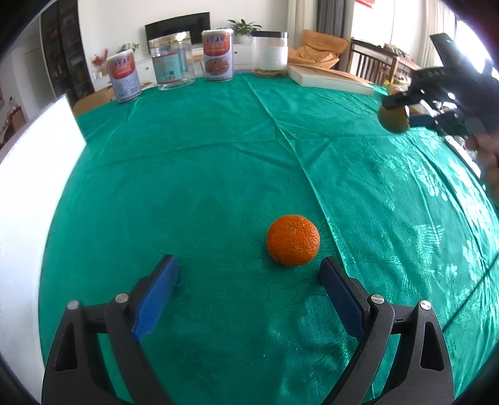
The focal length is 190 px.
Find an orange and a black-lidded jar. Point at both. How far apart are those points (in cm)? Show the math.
Orange: pixel (292, 240), depth: about 10.2 cm
Black-lidded jar: pixel (270, 54), depth: about 31.5 cm
Offset in the image plane: about 34.5 cm
Depth offset = 31.5 - 10.2 = 21.3 cm
Total distance = sqrt(offset in the image plane^2 + depth offset^2) = sqrt(34.5^2 + 21.3^2) = 40.5 cm
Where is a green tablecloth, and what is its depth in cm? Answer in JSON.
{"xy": [218, 156], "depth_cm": 17.9}
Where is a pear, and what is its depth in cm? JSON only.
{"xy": [394, 120], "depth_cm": 16.2}
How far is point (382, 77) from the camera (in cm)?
121.3
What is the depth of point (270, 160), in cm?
17.5
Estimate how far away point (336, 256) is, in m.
0.117
